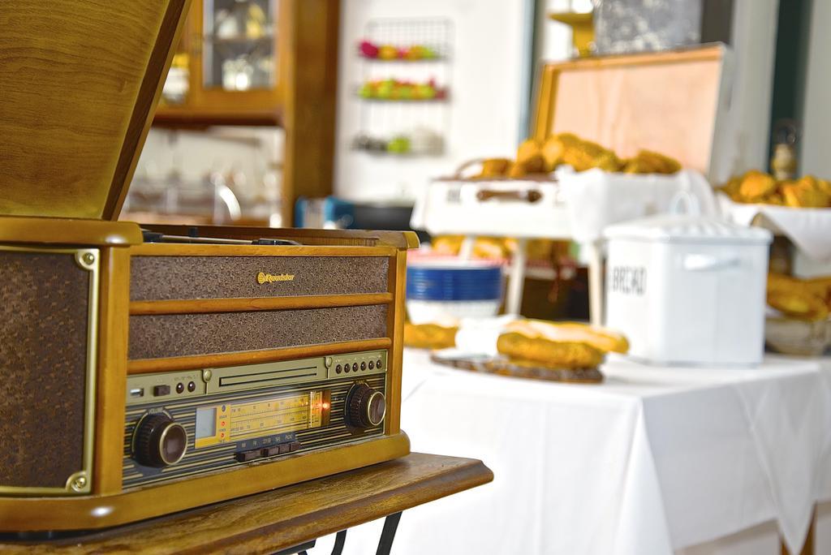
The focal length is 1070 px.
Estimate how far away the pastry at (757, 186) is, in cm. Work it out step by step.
Edges: (739, 187), (775, 187)
True size ≈ 8.4 cm
Size in pixels = 775 − 739 = 36 px
Depth = focal length × true size ÷ size in pixels = 1070 × 8.4 ÷ 36 = 249.7 cm
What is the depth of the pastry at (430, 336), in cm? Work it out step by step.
Edges: (404, 333), (455, 338)
True size ≈ 9.7 cm
Size in pixels = √((455 − 404)² + (338 − 333)²) = 51 px
Depth = focal length × true size ÷ size in pixels = 1070 × 9.7 ÷ 51 = 203.5 cm
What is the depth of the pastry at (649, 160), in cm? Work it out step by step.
Edges: (623, 166), (682, 167)
True size ≈ 12.9 cm
Size in pixels = √((682 − 623)² + (167 − 166)²) = 59 px
Depth = focal length × true size ÷ size in pixels = 1070 × 12.9 ÷ 59 = 233.9 cm
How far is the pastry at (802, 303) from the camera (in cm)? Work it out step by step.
Edges: (767, 304), (830, 308)
True size ≈ 13.2 cm
Size in pixels = √((830 − 767)² + (308 − 304)²) = 63 px
Depth = focal length × true size ÷ size in pixels = 1070 × 13.2 ÷ 63 = 224.2 cm
